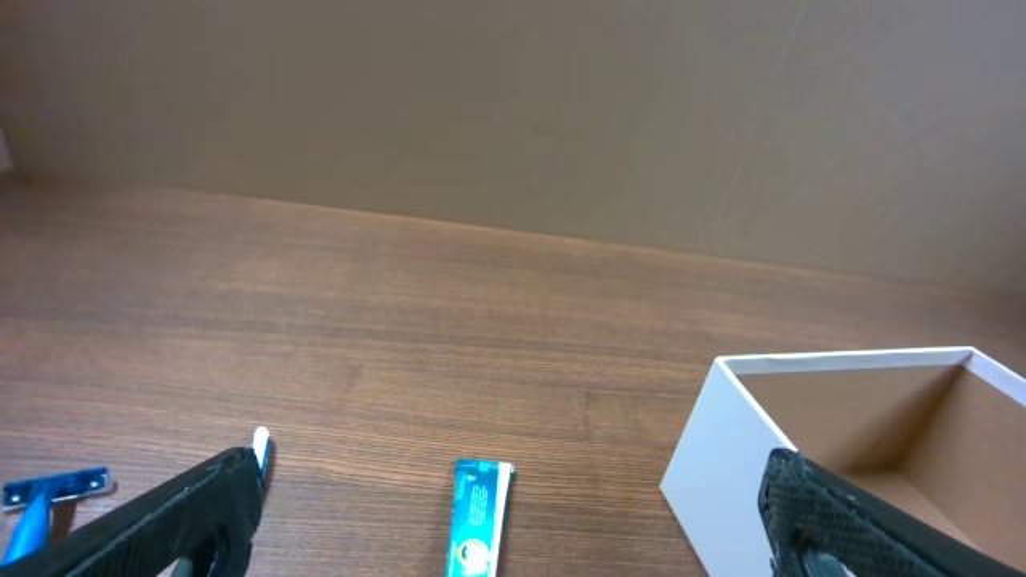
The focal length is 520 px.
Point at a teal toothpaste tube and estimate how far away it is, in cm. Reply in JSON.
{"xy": [483, 475], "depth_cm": 29.4}
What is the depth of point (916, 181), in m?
0.59
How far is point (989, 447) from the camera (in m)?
0.30
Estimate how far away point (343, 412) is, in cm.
33.1
